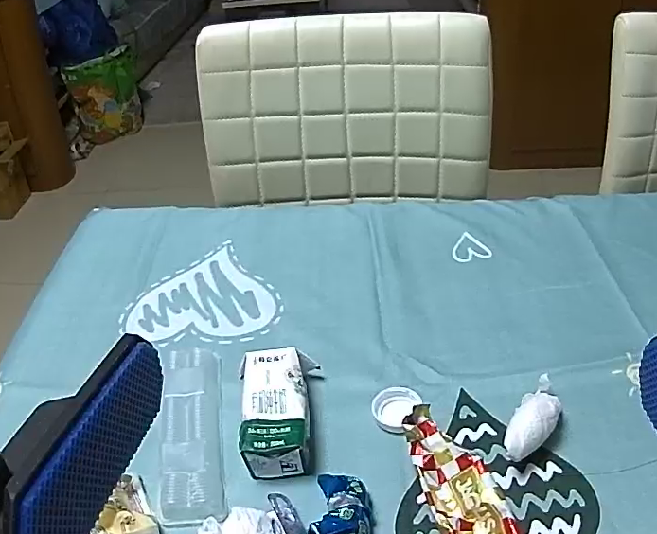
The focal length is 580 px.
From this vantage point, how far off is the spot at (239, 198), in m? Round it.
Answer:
The camera is 0.81 meters from the spot at (239, 198).
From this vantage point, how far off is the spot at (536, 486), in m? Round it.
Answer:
The camera is 0.39 meters from the spot at (536, 486).
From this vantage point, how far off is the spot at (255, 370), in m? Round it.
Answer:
The camera is 0.46 meters from the spot at (255, 370).
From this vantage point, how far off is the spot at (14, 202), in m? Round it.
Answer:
The camera is 2.17 meters from the spot at (14, 202).
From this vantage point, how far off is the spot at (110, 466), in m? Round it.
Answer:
The camera is 0.10 meters from the spot at (110, 466).
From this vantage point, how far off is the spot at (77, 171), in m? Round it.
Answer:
The camera is 2.42 meters from the spot at (77, 171).
